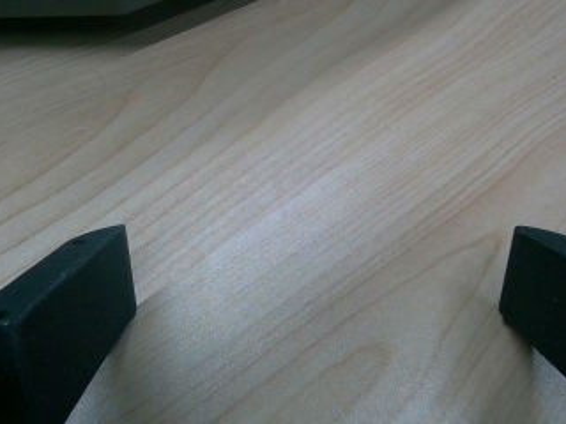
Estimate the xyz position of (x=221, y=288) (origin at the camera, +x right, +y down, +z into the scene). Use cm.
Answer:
(-1.7, 2.2, 10.9)

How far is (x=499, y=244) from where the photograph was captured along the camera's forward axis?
0.117 meters

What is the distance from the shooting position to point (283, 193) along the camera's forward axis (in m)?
0.130

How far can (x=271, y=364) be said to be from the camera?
0.096m

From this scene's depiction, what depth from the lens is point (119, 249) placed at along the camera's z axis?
0.085 meters

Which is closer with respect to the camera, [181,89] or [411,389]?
[411,389]

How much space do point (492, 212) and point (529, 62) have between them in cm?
9.9

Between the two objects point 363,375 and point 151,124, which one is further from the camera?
point 151,124

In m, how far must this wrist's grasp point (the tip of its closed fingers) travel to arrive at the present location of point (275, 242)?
0.013

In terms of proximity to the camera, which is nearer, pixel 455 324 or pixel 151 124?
pixel 455 324

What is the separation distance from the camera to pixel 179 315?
105 millimetres

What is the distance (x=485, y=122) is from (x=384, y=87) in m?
0.043

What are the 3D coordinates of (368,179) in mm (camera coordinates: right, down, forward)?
(30, -11, 134)

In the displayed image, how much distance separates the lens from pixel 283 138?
0.146 meters

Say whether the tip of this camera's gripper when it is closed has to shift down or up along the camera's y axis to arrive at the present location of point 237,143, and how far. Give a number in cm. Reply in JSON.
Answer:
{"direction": "up", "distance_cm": 3.3}

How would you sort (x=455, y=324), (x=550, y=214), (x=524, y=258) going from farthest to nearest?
(x=550, y=214) > (x=455, y=324) > (x=524, y=258)

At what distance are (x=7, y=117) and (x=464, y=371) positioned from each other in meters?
0.187

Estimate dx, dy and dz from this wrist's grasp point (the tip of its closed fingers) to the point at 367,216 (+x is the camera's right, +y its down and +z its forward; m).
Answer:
(0.017, -0.006, 0.011)

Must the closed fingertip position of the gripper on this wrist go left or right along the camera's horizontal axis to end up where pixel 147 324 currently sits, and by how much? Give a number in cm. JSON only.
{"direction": "left", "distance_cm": 4.6}

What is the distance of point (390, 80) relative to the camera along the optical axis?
169mm

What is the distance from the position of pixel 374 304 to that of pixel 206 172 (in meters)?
0.072

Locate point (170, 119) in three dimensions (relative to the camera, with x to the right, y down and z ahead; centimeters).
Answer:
(-4.5, -3.7, 15.4)

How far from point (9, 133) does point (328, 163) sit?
0.125 metres

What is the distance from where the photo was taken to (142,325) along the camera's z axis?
10.3 centimetres

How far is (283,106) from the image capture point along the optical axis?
15.8cm

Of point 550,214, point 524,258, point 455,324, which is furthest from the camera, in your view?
point 550,214

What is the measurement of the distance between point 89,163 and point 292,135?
76 mm
